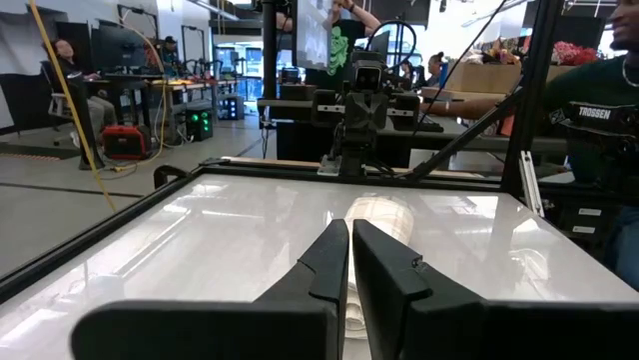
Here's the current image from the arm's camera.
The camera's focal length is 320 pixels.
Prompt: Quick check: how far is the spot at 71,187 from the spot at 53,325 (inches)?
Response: My estimate is 143.5 in.

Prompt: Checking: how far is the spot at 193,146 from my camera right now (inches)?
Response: It's 169.6 in away.

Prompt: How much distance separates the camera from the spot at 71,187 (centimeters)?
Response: Its depth is about 319.7 cm.

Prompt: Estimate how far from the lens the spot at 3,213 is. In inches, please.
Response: Roughly 102.9 in from the viewpoint.

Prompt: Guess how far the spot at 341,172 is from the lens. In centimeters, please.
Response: Close to 76.4 cm.

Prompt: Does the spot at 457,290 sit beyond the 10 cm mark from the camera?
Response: No

